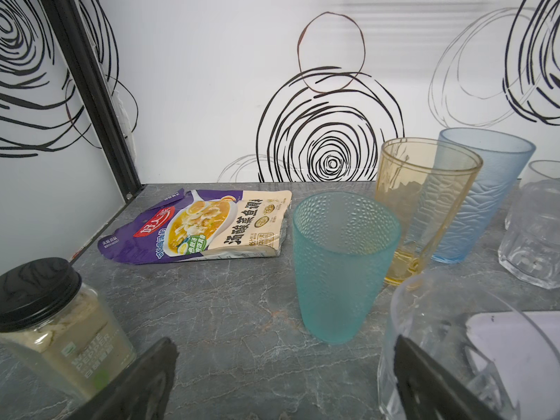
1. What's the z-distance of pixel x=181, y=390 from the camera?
0.190 meters.
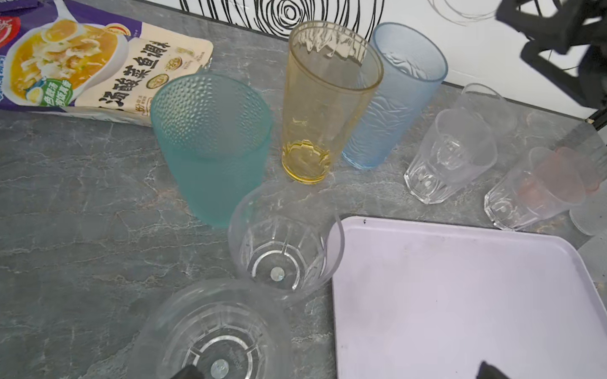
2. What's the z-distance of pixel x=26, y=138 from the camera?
0.308 meters.
